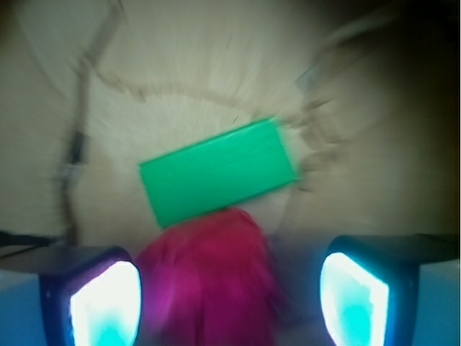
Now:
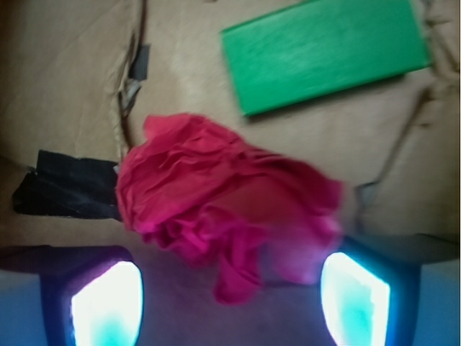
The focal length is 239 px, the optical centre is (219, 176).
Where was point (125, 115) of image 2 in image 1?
[67, 196]
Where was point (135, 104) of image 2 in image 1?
[76, 186]
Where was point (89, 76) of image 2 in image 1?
[34, 162]
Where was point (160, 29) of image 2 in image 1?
[97, 124]
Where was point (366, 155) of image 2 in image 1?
[269, 220]
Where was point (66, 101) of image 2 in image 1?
[12, 183]
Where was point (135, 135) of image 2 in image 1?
[77, 213]
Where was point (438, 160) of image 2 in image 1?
[326, 220]
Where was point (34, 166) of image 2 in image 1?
out of view
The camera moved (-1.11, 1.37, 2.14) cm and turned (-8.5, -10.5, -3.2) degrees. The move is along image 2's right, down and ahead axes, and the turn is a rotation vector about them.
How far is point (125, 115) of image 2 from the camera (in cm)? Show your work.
Match in image 1: (67, 196)
Lens distortion: small
Without the rotation = (67, 196) rotated by (8.5, 10.5, 3.2) degrees = (123, 154)
Parallax in y = 154 - 115 = 39 px
Pixels from centre = 154 - 176 = -22 px
Depth = (focal length * move down - pixels from centre * move ahead) / parallax = (239 * 1.37 - (-22) * 2.14) / 39 = (327.43 - (-47.08)) / 39 = 374.51 / 39 = 9.6 cm
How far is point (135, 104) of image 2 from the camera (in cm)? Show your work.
Match in image 1: (76, 186)
Lens distortion: small
Without the rotation = (76, 186) rotated by (8.5, 10.5, 3.2) degrees = (130, 145)
Parallax in y = 145 - 104 = 41 px
Pixels from centre = 145 - 176 = -31 px
Depth = (focal length * move down - pixels from centre * move ahead) / parallax = (239 * 1.37 - (-31) * 2.14) / 41 = (327.43 - (-66.34)) / 41 = 393.77 / 41 = 9.6 cm
